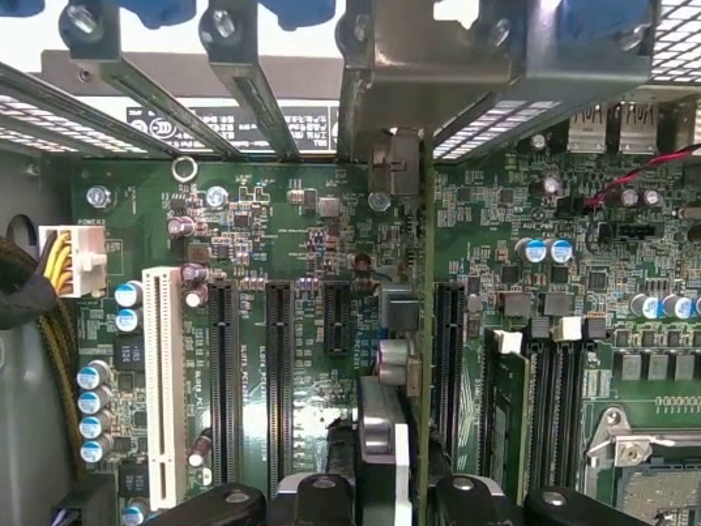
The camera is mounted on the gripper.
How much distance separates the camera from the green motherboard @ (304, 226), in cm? roughly 18.7cm
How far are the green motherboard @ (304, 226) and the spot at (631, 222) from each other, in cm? roughly 12.1cm
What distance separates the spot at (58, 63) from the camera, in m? roughly 0.084m
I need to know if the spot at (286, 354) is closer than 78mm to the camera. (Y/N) N
